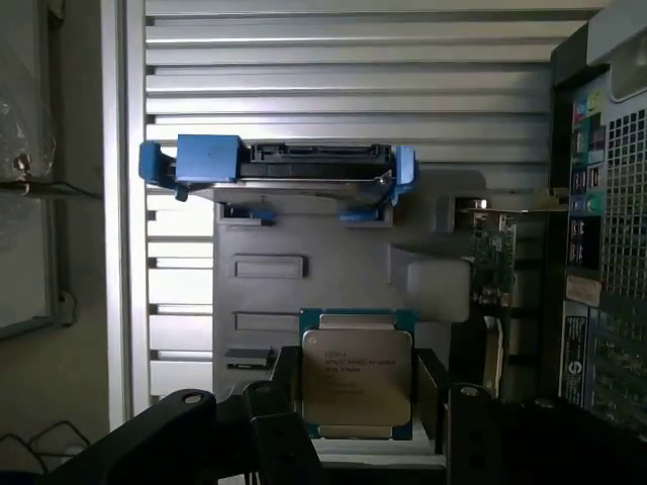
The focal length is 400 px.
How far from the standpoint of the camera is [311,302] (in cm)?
32.2

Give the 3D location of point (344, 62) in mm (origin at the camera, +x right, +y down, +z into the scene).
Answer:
(17, -150, 321)

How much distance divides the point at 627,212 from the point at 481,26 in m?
0.18

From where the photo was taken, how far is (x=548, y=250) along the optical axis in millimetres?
305

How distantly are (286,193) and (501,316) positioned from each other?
155mm

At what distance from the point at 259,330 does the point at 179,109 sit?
19.5 centimetres

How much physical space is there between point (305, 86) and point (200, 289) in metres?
0.19

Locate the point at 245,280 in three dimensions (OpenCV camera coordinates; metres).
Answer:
(-0.062, 0.027, 0.322)

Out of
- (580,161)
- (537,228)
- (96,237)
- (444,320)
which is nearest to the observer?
(444,320)

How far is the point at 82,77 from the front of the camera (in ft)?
3.67

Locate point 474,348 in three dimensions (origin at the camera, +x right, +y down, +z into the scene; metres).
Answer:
(0.100, 0.066, 0.261)

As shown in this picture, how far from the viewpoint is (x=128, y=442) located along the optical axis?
0.256 ft

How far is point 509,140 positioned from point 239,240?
23.2 centimetres

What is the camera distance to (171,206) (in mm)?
334

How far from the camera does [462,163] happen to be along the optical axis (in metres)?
0.32

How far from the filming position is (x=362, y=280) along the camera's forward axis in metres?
0.32

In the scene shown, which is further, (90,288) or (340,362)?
(90,288)

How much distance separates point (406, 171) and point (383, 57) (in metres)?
0.20

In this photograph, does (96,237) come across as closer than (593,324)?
No

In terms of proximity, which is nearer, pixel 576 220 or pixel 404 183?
pixel 404 183

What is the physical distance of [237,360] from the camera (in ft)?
1.00

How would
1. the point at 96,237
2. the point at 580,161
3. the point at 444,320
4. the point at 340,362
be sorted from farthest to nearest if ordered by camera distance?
the point at 96,237, the point at 580,161, the point at 444,320, the point at 340,362

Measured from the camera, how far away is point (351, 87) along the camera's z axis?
322 mm
